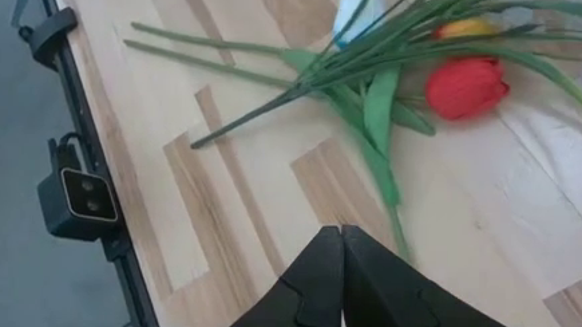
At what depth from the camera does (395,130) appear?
0.292 meters

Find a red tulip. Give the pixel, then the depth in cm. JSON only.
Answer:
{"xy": [466, 83], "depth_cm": 25.2}

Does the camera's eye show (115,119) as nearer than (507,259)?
No

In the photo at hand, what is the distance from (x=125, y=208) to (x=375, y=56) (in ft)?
0.762

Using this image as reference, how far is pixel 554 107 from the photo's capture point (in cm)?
25.9

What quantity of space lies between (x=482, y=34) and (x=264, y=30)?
0.172 m

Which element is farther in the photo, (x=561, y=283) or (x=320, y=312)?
(x=561, y=283)

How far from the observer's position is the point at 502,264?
0.247 m

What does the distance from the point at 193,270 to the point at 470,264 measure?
19.0cm

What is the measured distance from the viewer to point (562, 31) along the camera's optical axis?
0.237m

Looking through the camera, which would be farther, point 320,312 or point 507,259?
point 507,259

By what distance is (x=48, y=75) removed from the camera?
1.751m

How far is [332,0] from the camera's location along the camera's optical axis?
1.111 feet

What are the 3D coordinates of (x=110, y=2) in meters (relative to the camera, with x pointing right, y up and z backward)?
(-0.181, 0.161, -0.437)

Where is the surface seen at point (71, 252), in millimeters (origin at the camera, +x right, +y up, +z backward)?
(-736, -299, -1462)

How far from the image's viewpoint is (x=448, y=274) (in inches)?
10.08

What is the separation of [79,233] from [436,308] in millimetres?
317

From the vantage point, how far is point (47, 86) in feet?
5.715
